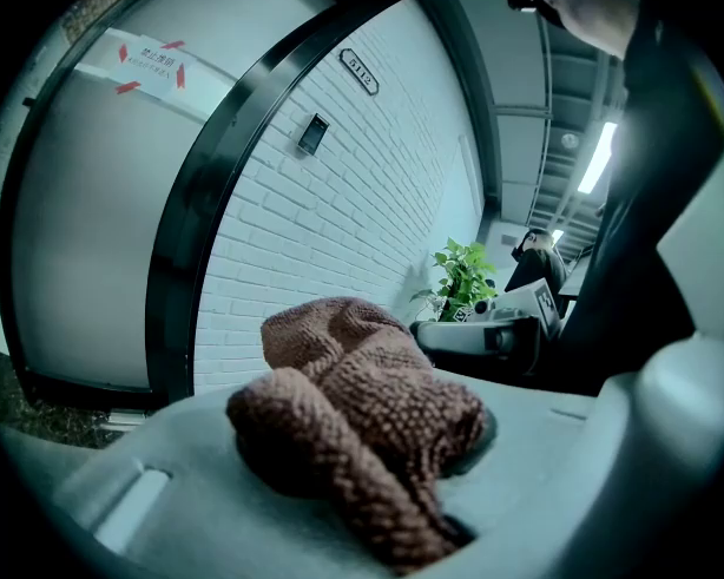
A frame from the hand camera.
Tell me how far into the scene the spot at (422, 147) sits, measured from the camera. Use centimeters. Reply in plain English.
Depth: 95.5 centimetres.
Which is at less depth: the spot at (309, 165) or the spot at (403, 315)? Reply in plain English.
That would be the spot at (309, 165).
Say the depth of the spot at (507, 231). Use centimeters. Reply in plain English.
About 266.4 centimetres.
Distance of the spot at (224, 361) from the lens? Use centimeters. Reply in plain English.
55.4 centimetres or so.
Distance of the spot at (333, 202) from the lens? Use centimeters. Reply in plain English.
The depth is 67.8 centimetres.
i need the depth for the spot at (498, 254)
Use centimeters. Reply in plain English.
273.0 centimetres, roughly.
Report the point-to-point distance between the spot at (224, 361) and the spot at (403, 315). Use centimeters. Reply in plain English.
Roughly 133.7 centimetres.
